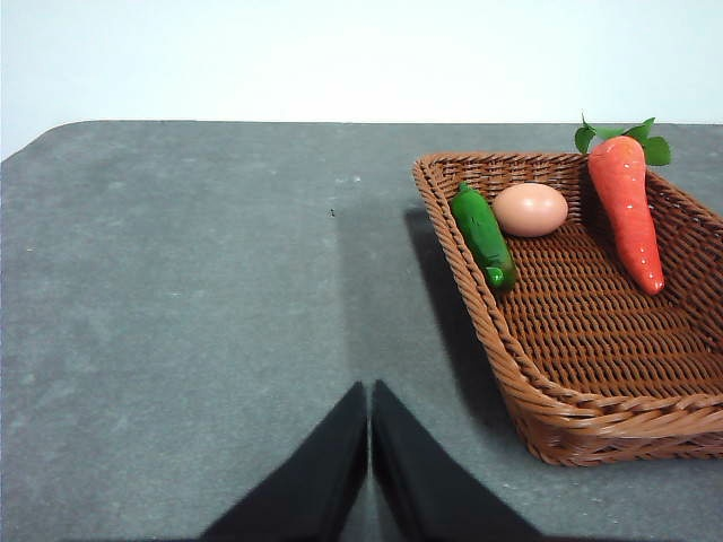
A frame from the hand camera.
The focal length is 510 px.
Say whether the point at x=517, y=447 is located less than 600 mm from the camera that shot this.
Yes.
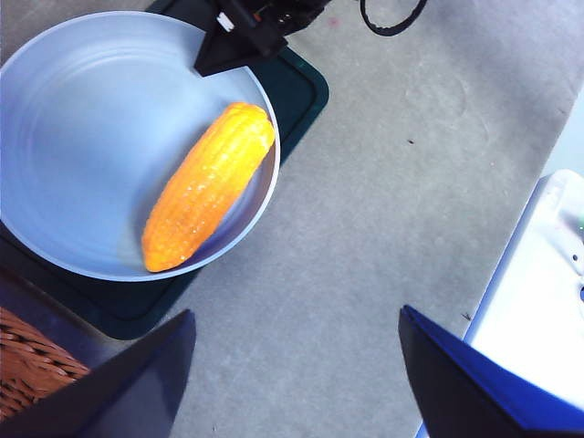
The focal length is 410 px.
Say whether the flat black tray @ x=306, y=87 is located less than 210 mm from the camera that shot this.
No.
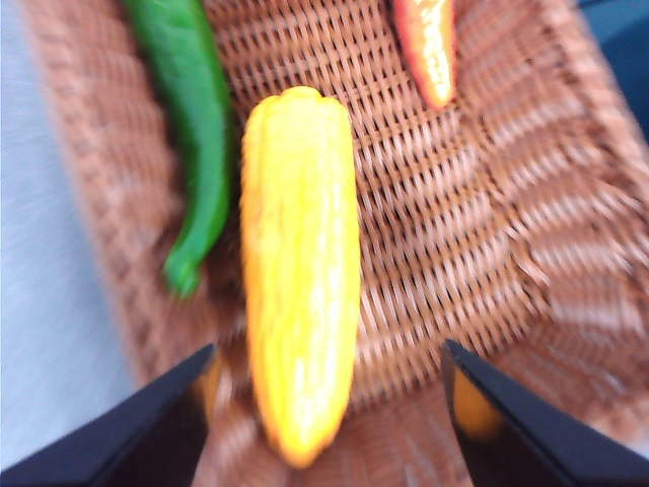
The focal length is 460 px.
Say whether the brown wicker basket @ x=477, y=223 is located less than 300 mm from the camera that shot this.
Yes.
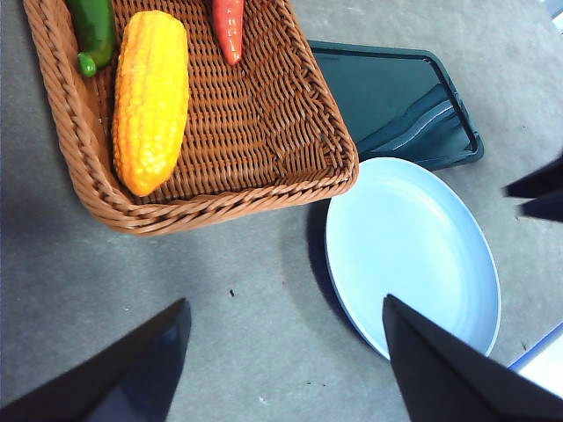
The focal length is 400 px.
Say whether the corn @ x=151, y=98 is located less than 200 mm from the camera that shot this.
No.
